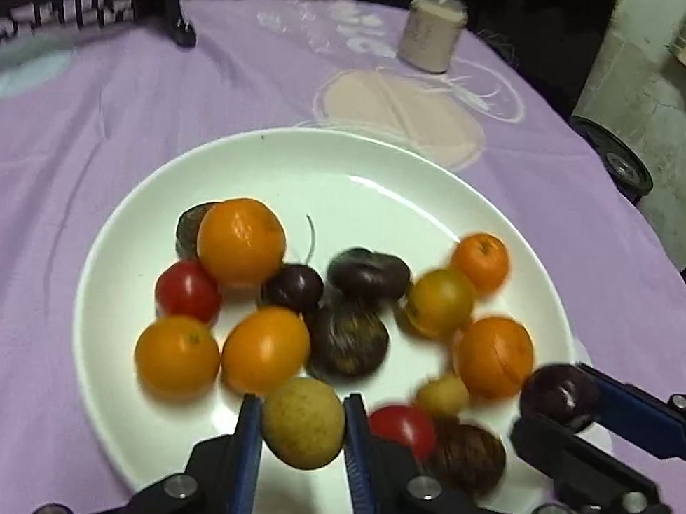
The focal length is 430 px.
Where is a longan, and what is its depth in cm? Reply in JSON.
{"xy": [304, 431], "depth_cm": 10.7}
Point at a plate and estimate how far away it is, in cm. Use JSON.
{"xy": [371, 167], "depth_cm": 27.1}
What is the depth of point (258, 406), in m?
0.12
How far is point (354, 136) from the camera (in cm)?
26.8
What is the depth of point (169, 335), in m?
0.16
